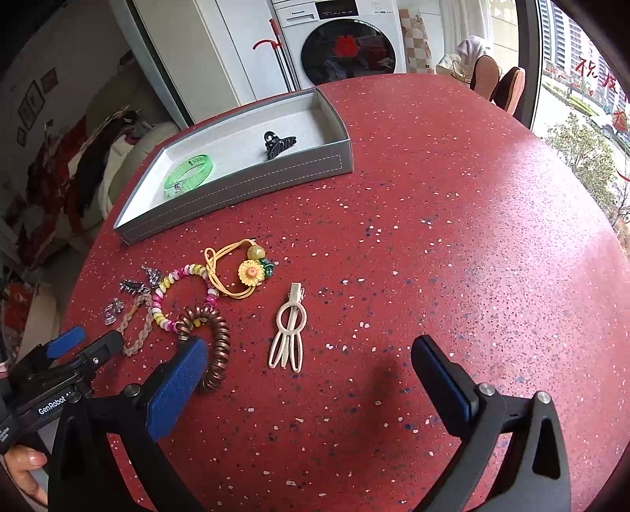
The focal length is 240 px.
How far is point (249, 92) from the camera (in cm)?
105.4
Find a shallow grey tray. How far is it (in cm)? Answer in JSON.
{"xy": [241, 175], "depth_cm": 20.1}
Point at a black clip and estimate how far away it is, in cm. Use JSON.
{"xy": [274, 144], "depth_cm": 24.3}
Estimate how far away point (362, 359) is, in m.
0.128
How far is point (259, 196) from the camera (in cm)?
22.8
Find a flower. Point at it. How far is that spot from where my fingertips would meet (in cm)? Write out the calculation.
Where the fingertips would meet: pixel (310, 336), depth ≈ 12.9 cm
Flower: pixel (250, 271), depth ≈ 16.5 cm
Forward = object depth - fingertip depth = 16.5 - 12.9 = 3.6 cm
Right of the fingertips ≈ -4.1 cm
Down from the fingertips ≈ -3.5 cm
Total distance = √(forward² + right² + down²) = √(3.6² + (-4.1)² + (-3.5)²) = 6.5 cm
